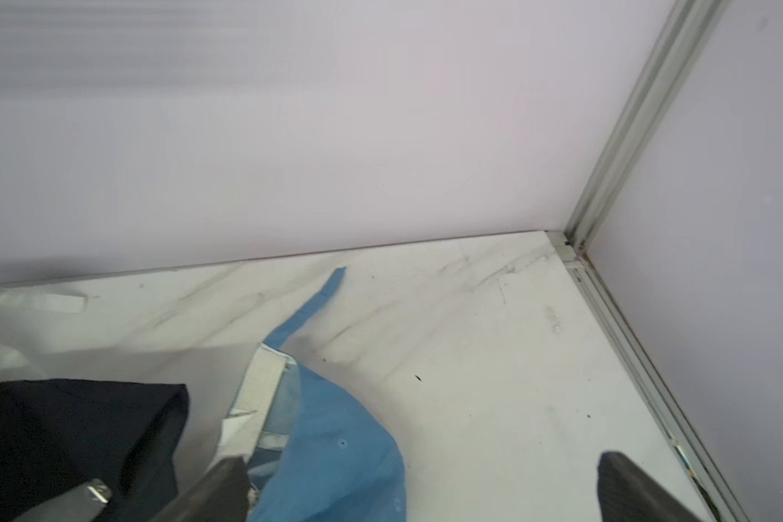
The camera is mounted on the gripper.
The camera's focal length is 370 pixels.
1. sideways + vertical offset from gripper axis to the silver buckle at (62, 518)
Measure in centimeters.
left: 26.1 cm and down: 18.8 cm
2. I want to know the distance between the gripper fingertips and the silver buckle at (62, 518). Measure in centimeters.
33.6 cm
